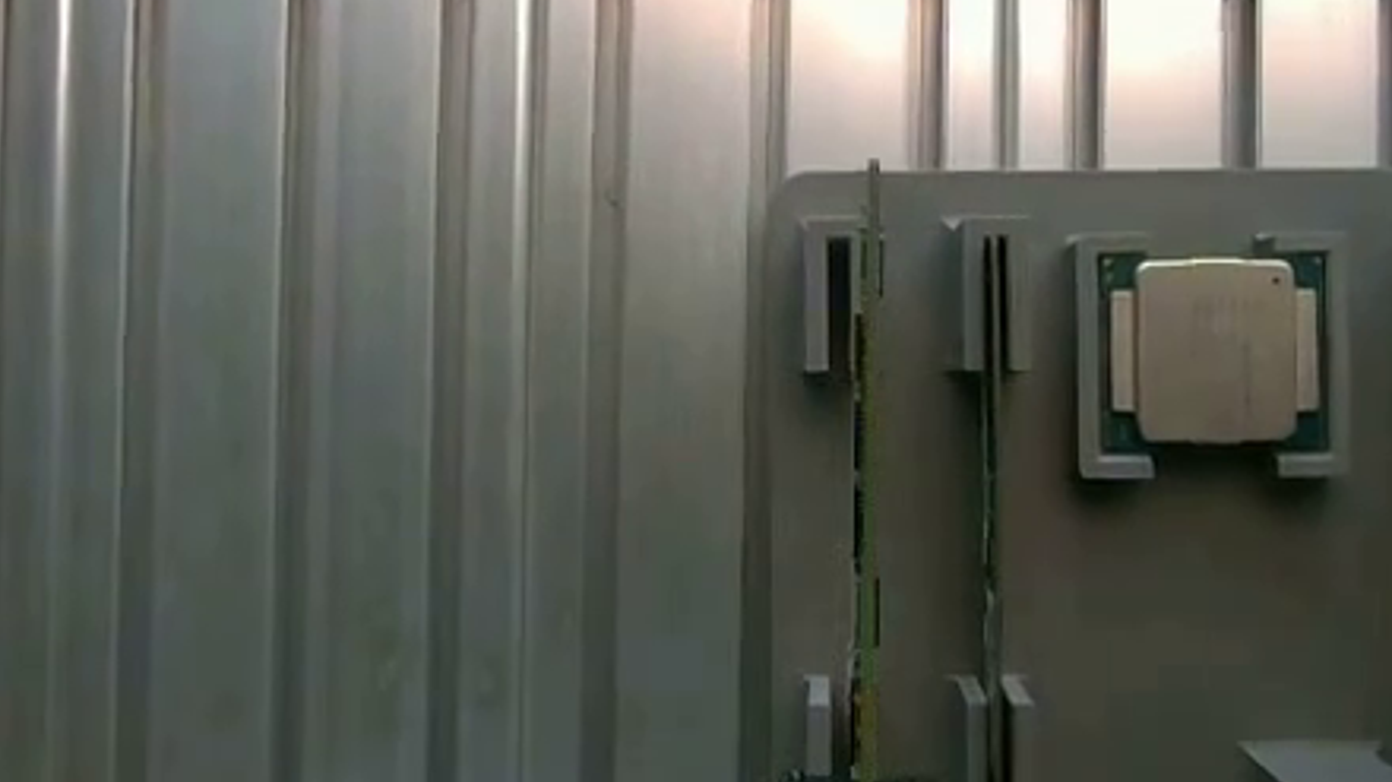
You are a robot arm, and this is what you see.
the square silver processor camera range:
29.3 centimeters
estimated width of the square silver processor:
3.9 centimeters
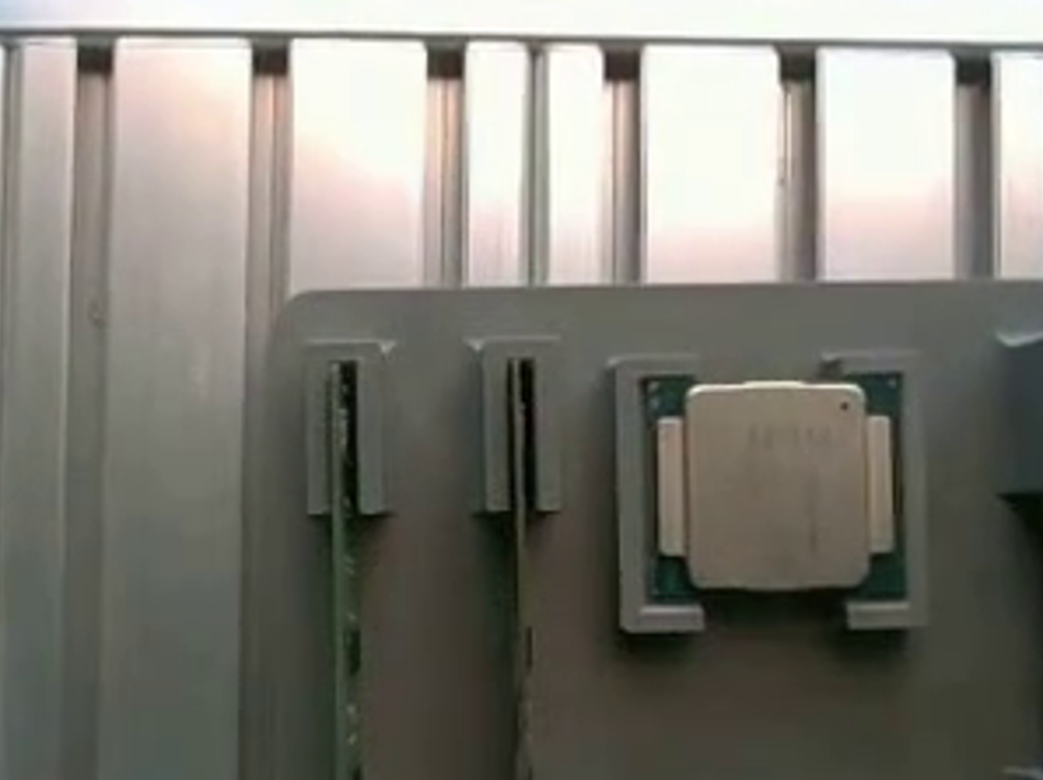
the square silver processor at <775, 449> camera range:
28.6 centimeters
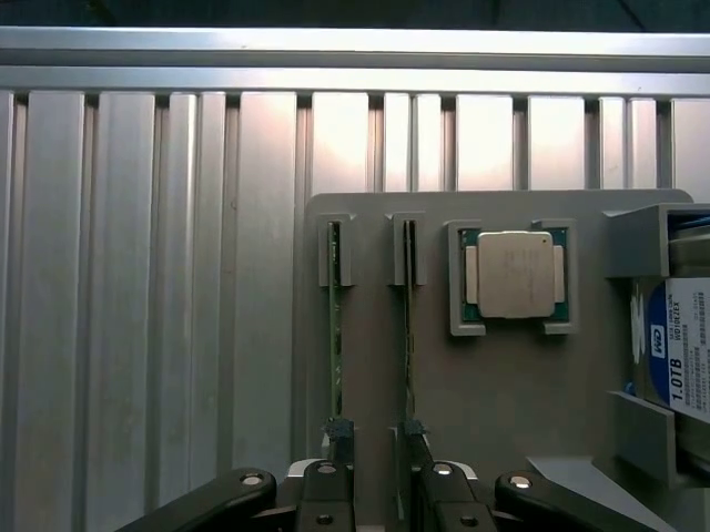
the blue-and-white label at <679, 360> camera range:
18.9 centimeters
